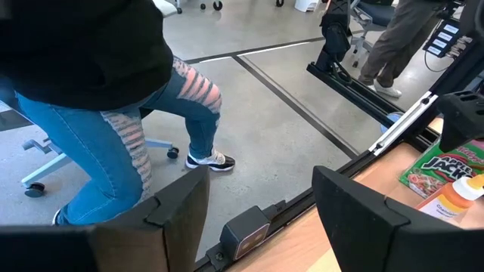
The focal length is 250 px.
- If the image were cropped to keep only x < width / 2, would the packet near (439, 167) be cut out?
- Yes
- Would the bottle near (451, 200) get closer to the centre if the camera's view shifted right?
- Yes
